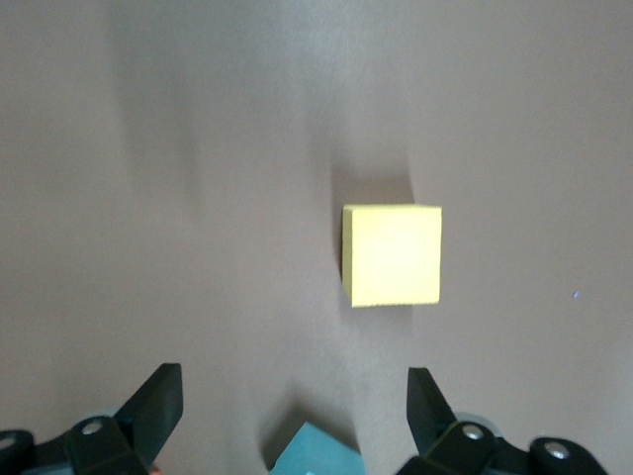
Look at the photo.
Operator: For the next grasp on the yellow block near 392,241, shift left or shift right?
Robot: Right.
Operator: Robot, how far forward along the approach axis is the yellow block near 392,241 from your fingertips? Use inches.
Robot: Roughly 3.7 in.
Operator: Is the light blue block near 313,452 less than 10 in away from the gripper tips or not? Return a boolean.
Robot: True
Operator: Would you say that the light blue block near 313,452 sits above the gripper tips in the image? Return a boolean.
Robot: False.
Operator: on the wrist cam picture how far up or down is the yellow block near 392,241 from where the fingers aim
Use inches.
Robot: 2.1 in up.
